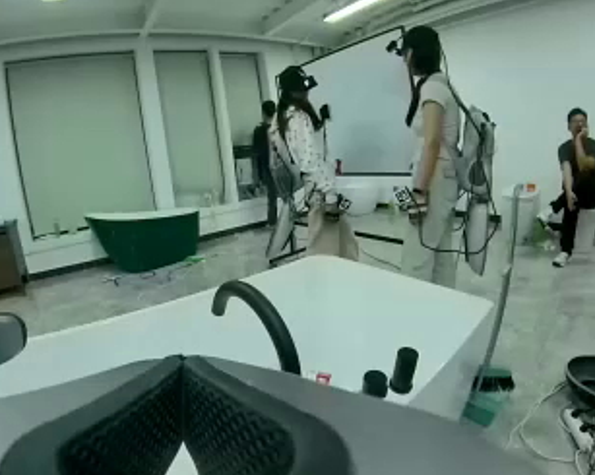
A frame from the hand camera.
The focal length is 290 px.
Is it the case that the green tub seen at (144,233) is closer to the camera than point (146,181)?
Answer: Yes
